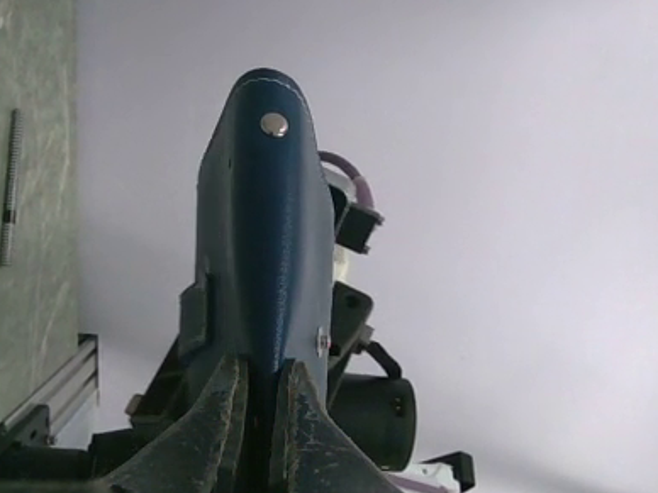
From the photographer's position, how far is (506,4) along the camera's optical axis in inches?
30.90

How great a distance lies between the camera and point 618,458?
0.928 metres

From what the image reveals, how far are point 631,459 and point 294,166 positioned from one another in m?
0.945

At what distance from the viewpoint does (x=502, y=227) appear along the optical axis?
83.1 cm

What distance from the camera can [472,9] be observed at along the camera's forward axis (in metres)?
0.783

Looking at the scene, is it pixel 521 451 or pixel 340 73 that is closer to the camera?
pixel 340 73

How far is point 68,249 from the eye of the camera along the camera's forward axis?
695mm

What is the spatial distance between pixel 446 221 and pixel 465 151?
0.085m

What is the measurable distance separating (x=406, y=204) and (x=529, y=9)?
261 mm

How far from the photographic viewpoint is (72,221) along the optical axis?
2.314 feet

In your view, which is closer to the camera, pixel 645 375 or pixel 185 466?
pixel 185 466

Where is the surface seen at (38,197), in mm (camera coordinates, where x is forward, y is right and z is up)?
(603, -268, 45)

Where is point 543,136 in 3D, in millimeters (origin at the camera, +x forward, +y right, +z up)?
(814, 255, 130)

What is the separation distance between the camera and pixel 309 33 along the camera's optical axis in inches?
30.41

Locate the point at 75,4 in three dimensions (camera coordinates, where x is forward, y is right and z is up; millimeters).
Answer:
(691, -263, 251)

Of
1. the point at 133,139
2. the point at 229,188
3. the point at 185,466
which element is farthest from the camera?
the point at 133,139

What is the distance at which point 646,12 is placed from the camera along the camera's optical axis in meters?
0.798

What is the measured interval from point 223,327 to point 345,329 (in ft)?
0.491

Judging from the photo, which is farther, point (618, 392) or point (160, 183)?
point (618, 392)

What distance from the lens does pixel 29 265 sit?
0.583m

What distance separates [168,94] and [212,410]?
714mm

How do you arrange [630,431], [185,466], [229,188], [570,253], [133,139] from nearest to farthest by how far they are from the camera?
[185,466] < [229,188] < [133,139] < [570,253] < [630,431]

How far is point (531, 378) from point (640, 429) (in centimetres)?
19.1
